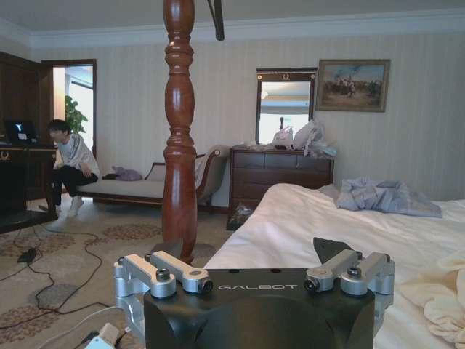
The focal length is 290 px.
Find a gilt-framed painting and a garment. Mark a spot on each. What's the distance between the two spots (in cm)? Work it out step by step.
Gilt-framed painting: pixel (352, 85), depth ≈ 345.7 cm
Garment: pixel (68, 176), depth ≈ 332.8 cm
Difference in the image plane ≈ 355.5 cm
Depth difference = 345.7 - 332.8 = 12.9 cm
Total distance = √(difference in the image plane² + depth difference²) = √(355.5² + 12.9²) = 355.7 cm
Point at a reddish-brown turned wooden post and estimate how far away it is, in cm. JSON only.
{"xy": [179, 200], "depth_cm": 76.7}
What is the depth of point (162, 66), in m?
3.927
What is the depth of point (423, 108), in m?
3.321
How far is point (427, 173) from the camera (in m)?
3.360
